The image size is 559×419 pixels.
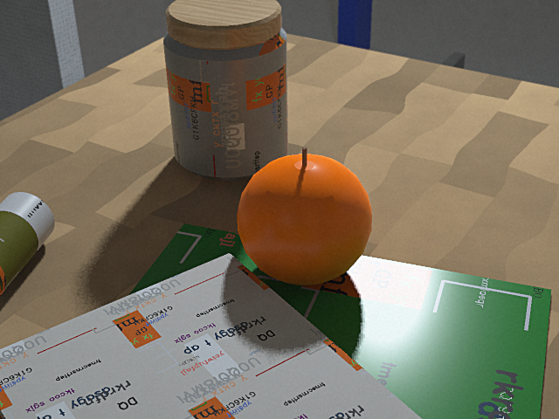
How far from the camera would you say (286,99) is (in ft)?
1.760

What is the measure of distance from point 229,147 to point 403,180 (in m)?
0.117

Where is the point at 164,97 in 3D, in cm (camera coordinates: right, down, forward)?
(-9.2, -9.0, 65.4)

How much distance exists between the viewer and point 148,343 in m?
0.381

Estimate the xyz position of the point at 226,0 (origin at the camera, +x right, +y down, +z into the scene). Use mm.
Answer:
(-34, -134, 522)

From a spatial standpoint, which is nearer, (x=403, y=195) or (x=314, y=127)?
(x=403, y=195)

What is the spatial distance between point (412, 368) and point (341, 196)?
0.091 m

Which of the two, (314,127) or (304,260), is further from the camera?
(314,127)

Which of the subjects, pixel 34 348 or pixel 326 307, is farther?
pixel 326 307

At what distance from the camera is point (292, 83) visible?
67.2cm

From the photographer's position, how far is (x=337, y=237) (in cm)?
40.6

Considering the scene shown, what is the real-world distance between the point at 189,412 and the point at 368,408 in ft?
0.247

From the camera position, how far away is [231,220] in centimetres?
50.2

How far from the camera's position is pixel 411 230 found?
0.489 meters

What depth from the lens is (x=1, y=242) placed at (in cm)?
43.4

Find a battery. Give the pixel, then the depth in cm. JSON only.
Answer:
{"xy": [21, 232], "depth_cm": 44.7}

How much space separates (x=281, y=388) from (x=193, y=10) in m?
0.258

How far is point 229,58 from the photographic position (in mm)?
490
